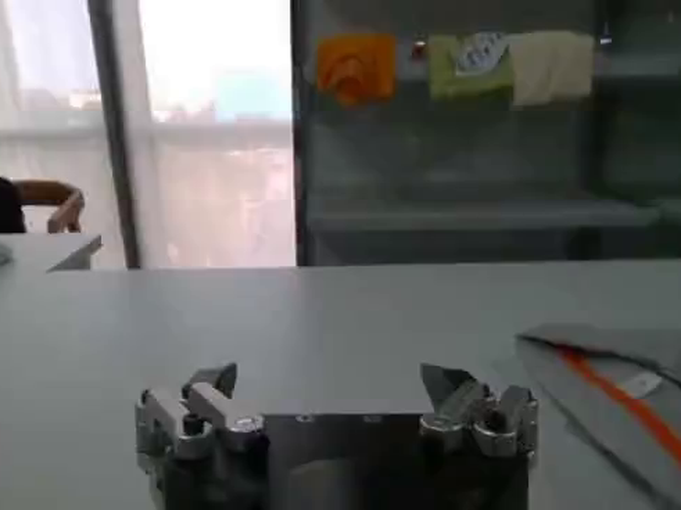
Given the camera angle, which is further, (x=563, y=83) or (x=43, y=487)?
(x=563, y=83)

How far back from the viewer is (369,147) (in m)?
1.502

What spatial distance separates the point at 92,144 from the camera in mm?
1683

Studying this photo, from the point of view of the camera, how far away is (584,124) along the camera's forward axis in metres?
1.520

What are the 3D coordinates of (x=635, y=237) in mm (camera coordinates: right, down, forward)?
(842, -49, 1379)

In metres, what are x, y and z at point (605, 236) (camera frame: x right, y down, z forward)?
(0.828, -0.058, 1.505)

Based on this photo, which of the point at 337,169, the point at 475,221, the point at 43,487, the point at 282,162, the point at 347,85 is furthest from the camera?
the point at 282,162

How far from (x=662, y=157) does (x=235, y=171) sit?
131.5cm

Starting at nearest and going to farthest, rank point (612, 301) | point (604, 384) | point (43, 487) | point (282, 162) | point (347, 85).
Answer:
point (43, 487) → point (604, 384) → point (612, 301) → point (347, 85) → point (282, 162)

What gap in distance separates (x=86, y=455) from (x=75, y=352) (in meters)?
0.153

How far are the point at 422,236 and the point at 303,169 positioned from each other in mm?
460

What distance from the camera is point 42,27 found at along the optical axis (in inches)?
61.07

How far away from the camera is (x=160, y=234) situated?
1.787 meters

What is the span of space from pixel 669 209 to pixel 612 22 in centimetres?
60.7

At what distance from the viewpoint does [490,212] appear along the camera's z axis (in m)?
1.215

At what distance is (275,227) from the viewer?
5.844 ft

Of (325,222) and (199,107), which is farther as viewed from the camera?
(199,107)

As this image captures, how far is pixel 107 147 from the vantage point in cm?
166.7

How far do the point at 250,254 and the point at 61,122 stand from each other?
2.868ft

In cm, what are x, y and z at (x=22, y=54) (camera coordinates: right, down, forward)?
(-116.1, -73.4, 157.6)

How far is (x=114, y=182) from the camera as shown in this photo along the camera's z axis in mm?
1701

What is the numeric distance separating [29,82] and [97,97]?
0.849ft

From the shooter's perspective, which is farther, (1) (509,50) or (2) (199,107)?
(2) (199,107)
